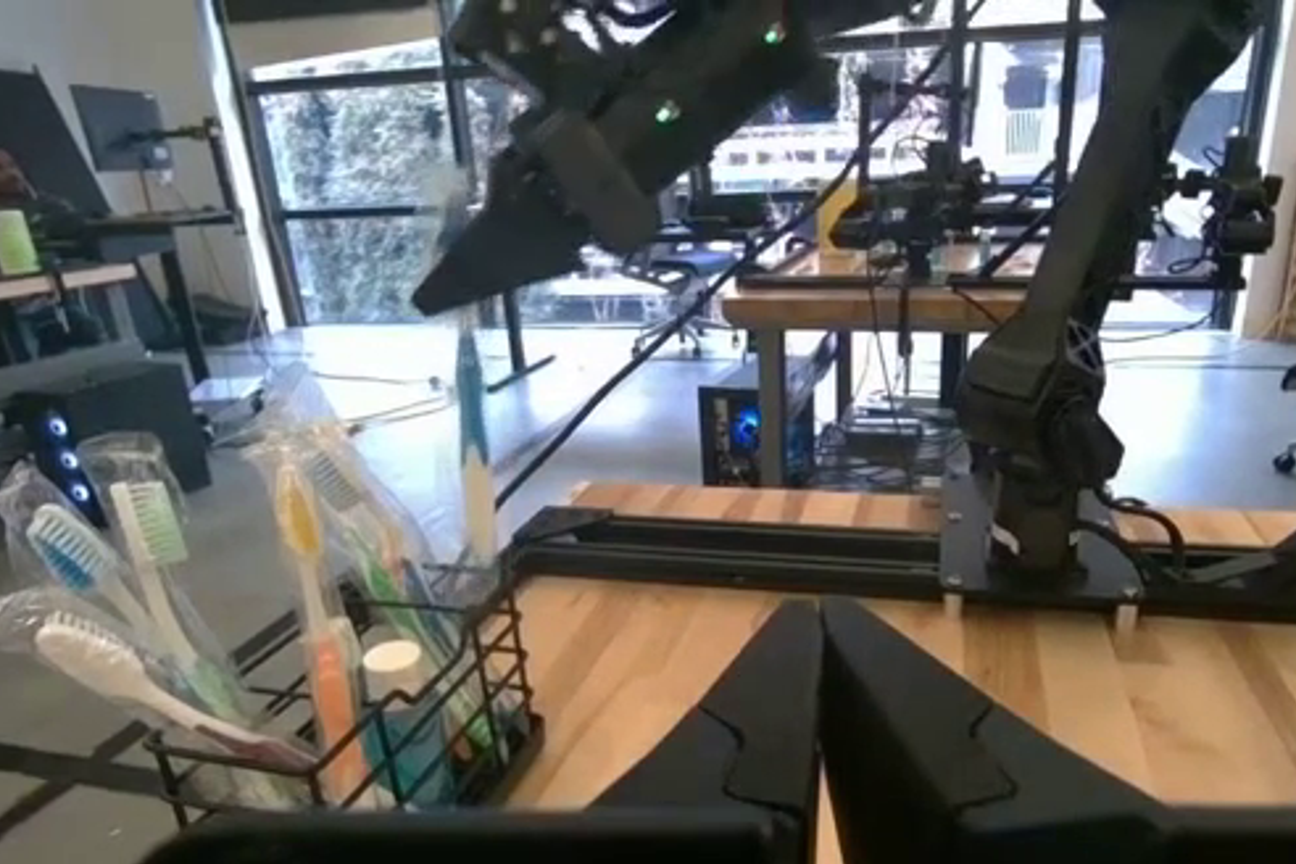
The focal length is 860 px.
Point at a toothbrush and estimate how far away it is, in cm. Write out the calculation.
Position in the image: (82, 562)
Edge pixels: (34, 513), (150, 628)
Span in the image = √((150 − 34)² + (628 − 513)²) = 163 px
Actual span ≈ 5.1 cm
Distance from the camera = focal length × actual span / span in the image = 860 × 5.1 / 163 = 26.9 cm
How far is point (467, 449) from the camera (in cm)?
39.0
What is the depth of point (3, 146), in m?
3.300
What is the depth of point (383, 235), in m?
4.904
